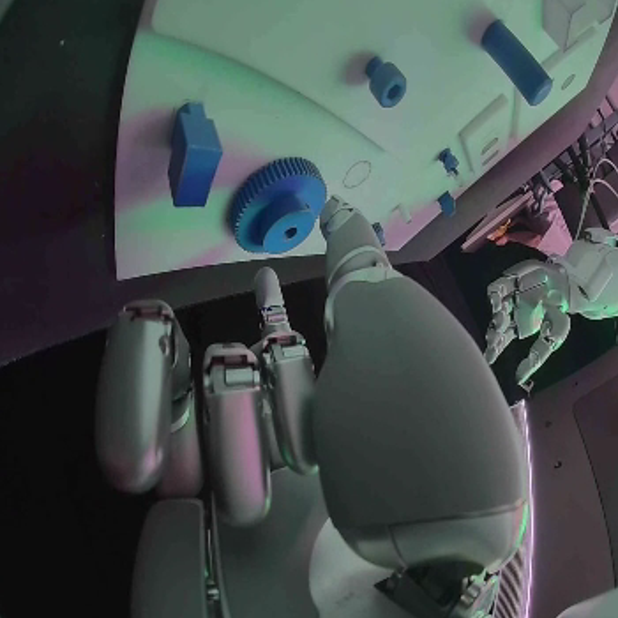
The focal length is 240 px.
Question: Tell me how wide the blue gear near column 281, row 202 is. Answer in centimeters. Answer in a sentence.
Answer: The blue gear near column 281, row 202 has a width of 5.7 cm.

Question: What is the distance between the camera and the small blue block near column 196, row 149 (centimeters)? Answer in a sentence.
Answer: The camera sees the small blue block near column 196, row 149 at a depth of 6.0 cm.

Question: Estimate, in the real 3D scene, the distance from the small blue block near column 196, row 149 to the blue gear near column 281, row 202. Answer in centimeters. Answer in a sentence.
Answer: The distance separating the small blue block near column 196, row 149 and the blue gear near column 281, row 202 is roughly 6.6 cm.

